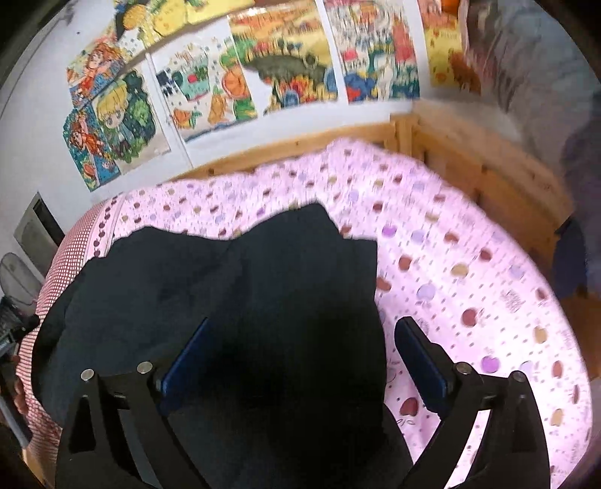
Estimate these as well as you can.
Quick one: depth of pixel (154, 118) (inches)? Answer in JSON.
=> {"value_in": 21.6}
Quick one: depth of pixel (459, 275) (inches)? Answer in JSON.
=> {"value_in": 7.9}
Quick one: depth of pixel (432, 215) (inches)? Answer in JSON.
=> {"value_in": 10.6}
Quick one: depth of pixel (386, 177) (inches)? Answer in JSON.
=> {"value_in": 14.0}
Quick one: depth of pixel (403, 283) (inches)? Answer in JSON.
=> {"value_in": 8.7}
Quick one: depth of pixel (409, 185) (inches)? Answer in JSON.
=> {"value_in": 13.0}
